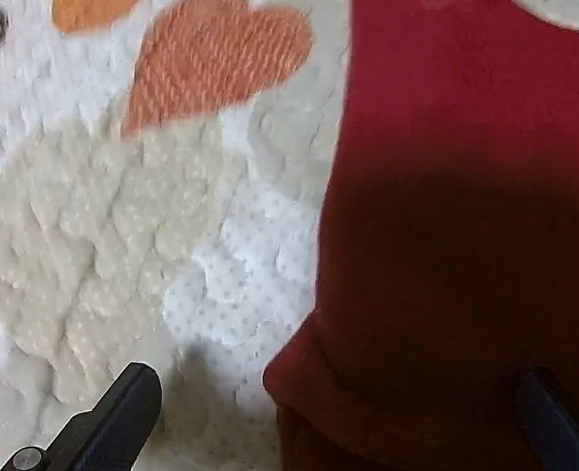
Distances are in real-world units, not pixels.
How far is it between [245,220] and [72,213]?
7.3 centimetres

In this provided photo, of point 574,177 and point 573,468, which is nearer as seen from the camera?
point 573,468

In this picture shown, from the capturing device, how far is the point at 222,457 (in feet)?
0.399

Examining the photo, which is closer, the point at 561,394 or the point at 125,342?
the point at 561,394

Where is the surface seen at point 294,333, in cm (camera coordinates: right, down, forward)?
(0.1, 3.2, 13.8)

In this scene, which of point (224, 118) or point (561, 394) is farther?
point (224, 118)

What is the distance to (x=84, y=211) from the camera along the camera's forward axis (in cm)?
15.9

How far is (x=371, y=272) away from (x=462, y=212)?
0.037 m

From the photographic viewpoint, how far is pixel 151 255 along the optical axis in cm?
15.1

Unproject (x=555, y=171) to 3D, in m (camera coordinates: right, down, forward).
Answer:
(0.099, -0.026, 0.138)

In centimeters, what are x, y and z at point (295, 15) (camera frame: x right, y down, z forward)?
(0.1, -11.0, 19.6)

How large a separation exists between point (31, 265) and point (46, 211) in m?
0.024

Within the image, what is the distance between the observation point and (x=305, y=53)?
18.4cm

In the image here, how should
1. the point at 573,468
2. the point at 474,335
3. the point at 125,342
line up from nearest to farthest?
the point at 573,468 → the point at 474,335 → the point at 125,342

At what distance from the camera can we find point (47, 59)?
0.198 metres

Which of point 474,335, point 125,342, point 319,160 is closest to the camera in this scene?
point 474,335

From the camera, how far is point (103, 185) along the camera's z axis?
0.164 metres

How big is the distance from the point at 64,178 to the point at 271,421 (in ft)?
0.425

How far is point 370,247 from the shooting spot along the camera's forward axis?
0.133 meters

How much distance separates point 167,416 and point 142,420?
0.025 meters

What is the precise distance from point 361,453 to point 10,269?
5.91 inches

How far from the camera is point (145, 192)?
0.162 metres

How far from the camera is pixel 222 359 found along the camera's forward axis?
135mm
